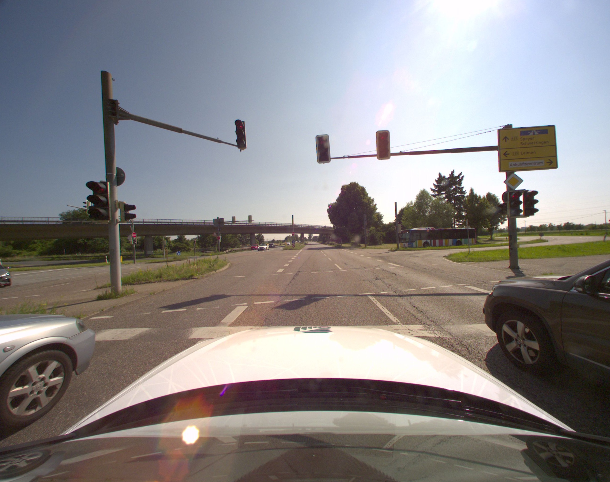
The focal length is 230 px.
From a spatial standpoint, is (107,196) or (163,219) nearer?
(107,196)

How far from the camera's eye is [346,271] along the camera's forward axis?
11113mm

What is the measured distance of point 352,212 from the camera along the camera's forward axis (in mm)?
49352

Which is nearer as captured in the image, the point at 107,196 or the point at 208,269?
the point at 107,196

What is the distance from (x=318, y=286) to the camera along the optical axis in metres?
7.66

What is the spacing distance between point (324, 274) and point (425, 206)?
4105 centimetres

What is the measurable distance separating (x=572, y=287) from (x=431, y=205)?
49.6 metres

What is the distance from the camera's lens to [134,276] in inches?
379

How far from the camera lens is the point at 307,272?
11.3 meters

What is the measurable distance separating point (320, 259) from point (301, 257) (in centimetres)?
357

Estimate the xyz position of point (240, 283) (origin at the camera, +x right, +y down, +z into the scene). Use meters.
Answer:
(-2.59, 1.62, 8.59)

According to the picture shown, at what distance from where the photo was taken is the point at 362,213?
164 ft

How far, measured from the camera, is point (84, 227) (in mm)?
39908

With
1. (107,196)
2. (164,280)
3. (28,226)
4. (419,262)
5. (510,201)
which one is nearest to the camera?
(107,196)

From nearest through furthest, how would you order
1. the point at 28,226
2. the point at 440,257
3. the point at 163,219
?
the point at 440,257, the point at 28,226, the point at 163,219

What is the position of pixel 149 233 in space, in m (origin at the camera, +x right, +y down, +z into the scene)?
(-34.30, -1.39, 49.10)

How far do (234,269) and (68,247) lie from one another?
83542 mm

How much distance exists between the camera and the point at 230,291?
23.1 feet

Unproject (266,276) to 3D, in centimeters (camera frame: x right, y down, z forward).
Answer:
(-187, 161, 1001)

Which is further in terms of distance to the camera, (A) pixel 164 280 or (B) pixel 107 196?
(A) pixel 164 280

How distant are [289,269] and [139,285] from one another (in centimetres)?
671

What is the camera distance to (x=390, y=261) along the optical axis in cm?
1594

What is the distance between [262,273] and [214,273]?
2.60 m
